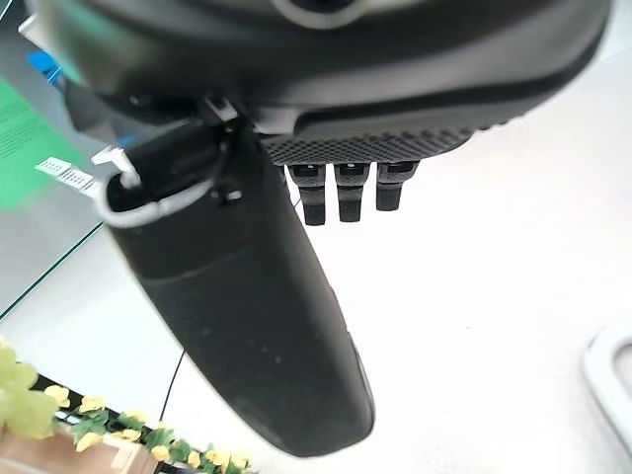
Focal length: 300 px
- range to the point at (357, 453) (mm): 660
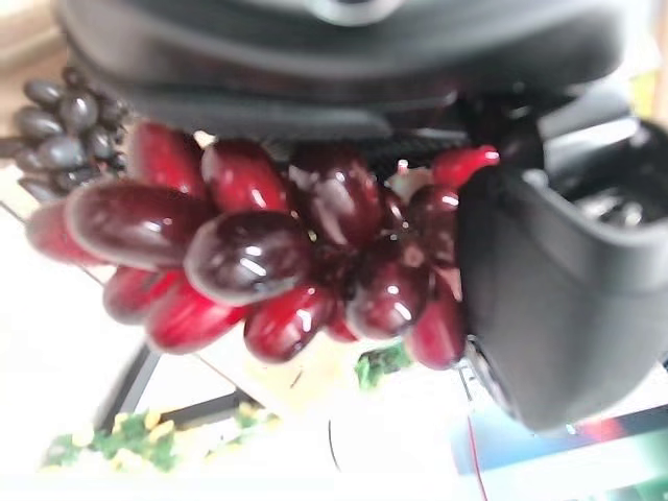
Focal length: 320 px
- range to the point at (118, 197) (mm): 71
